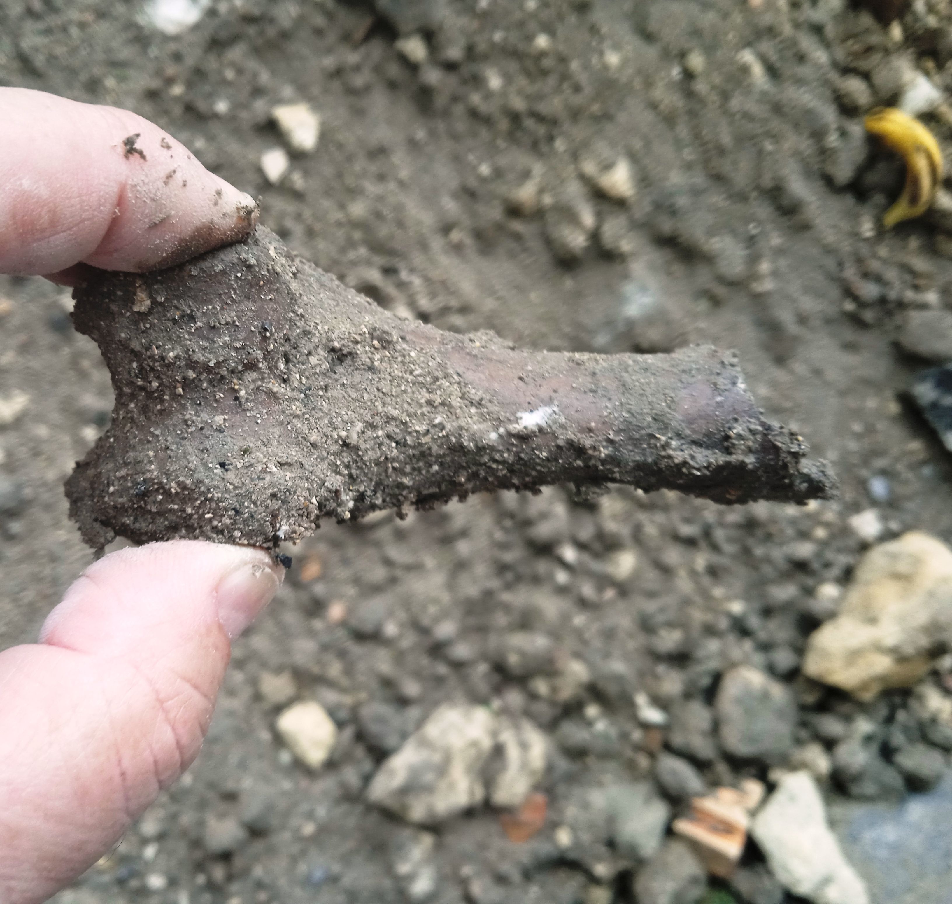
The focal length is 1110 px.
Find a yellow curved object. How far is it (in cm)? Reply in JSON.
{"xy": [914, 159], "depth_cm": 42.9}
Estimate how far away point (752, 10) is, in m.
0.429
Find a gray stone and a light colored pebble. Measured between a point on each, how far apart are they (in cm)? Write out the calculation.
Gray stone: pixel (438, 767), depth ≈ 40.7 cm
Light colored pebble: pixel (308, 732), depth ≈ 40.8 cm
Offset in the image plane ≈ 5.0 cm
Depth offset = 40.8 - 40.7 = 0.1 cm
Distance = √(offset in the image plane² + depth offset²) = √(5.0² + 0.1²) = 5.0 cm
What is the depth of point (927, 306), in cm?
44.7
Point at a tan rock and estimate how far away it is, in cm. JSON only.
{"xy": [717, 829], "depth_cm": 42.4}
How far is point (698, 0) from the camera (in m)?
0.429
